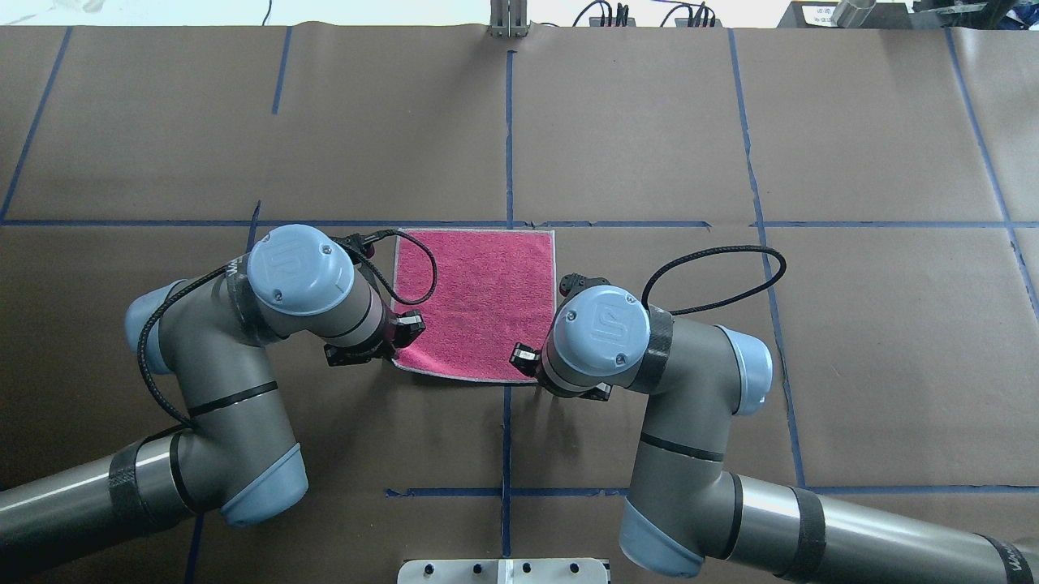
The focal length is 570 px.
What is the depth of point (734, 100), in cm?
98.5
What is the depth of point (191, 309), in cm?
47.9
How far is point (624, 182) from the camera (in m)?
0.929
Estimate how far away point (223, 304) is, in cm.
48.0
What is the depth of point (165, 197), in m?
0.907
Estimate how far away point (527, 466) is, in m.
0.764
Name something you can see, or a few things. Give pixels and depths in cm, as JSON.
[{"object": "pink towel white edge", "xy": [496, 290], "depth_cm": 85.3}, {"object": "aluminium profile post", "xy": [507, 19], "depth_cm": 99.2}, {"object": "steel metal cup", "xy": [848, 13], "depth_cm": 107.7}]
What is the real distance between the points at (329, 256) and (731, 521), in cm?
40.4
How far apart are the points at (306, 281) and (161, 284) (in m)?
0.537
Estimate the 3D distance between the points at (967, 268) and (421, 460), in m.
0.869
